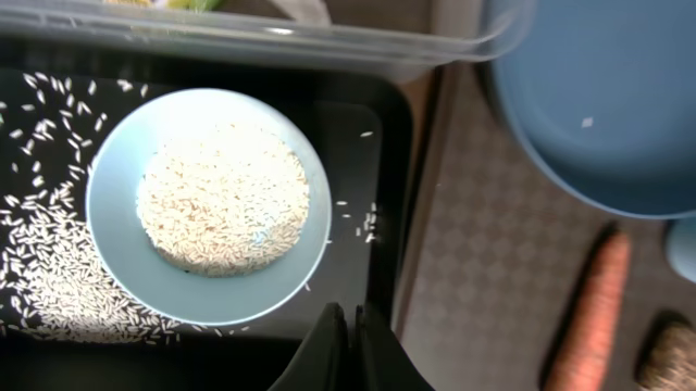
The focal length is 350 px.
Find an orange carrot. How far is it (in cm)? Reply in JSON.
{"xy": [581, 363], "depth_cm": 23.7}
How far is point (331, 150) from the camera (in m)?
0.227
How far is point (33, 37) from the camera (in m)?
0.175
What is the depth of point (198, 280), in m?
0.211
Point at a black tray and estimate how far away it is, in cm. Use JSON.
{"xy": [339, 104], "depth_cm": 22.4}
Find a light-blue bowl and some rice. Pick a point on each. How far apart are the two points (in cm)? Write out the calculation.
Light-blue bowl: pixel (197, 299), depth ≈ 19.8 cm
Rice: pixel (223, 193), depth ≈ 21.1 cm
Gap in the image plane ≈ 6.0 cm
Depth gap = 21.1 − 19.8 = 1.3 cm
Distance = √(gap in the image plane² + depth gap²) = √(6.0² + 1.3²) = 6.1 cm
